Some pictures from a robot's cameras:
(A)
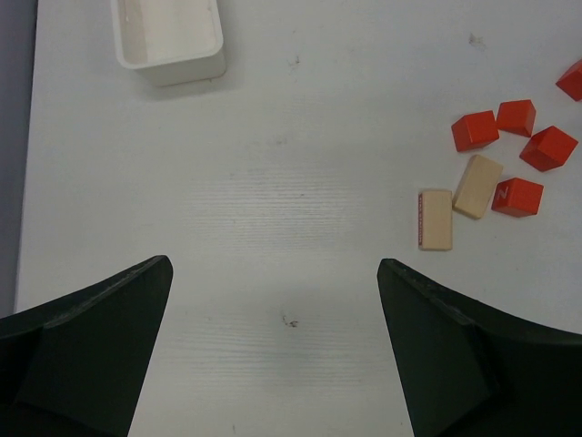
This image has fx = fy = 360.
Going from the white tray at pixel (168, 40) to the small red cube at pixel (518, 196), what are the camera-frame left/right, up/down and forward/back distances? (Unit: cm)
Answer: right by 35.3 cm / down by 17.7 cm / back by 5.4 cm
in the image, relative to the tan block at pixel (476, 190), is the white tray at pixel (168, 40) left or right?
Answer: left
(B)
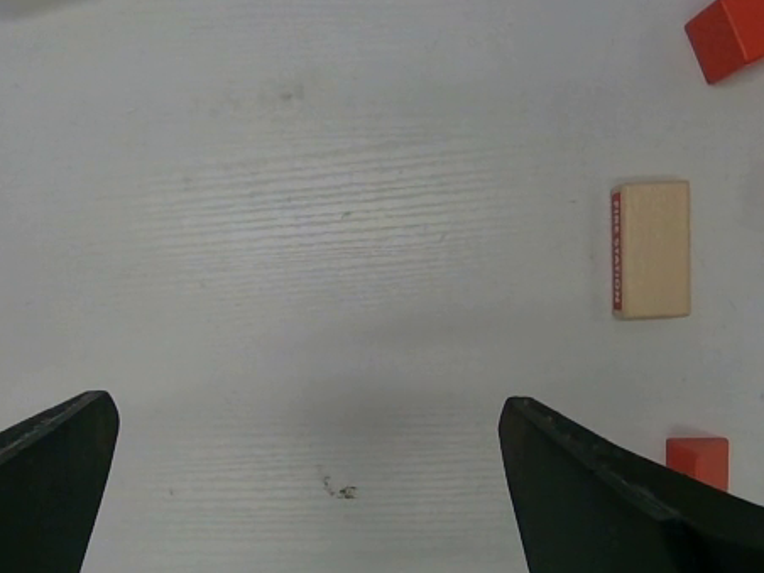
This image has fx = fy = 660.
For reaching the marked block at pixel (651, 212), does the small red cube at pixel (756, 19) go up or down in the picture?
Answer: down
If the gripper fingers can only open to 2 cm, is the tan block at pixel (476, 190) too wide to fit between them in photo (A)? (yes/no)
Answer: yes
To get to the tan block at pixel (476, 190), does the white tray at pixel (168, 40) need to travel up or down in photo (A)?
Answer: down
